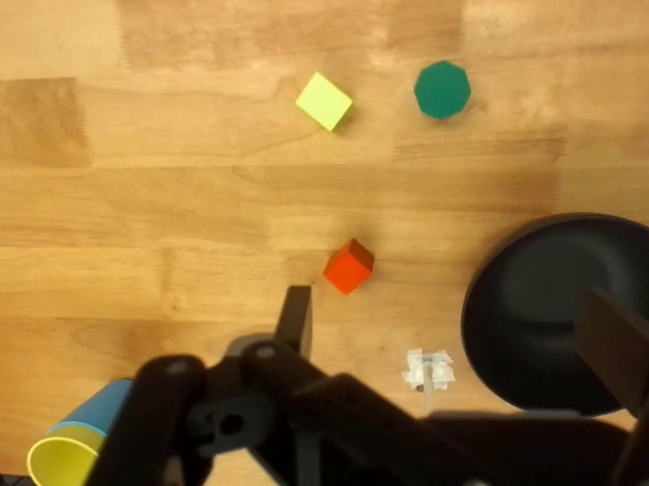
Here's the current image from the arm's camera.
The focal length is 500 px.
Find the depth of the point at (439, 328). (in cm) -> 45.4
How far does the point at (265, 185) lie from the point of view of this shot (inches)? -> 17.1
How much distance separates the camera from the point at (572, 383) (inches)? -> 15.9
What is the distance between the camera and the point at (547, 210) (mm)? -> 399
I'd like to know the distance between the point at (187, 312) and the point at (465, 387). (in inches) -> 11.0
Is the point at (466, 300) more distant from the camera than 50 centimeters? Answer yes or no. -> no
